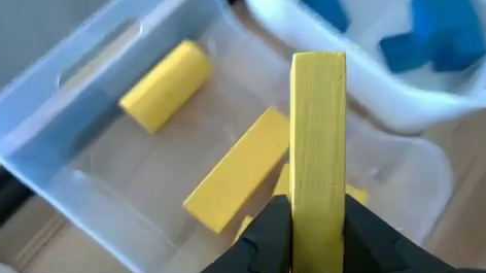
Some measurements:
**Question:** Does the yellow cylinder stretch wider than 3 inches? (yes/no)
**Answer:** no

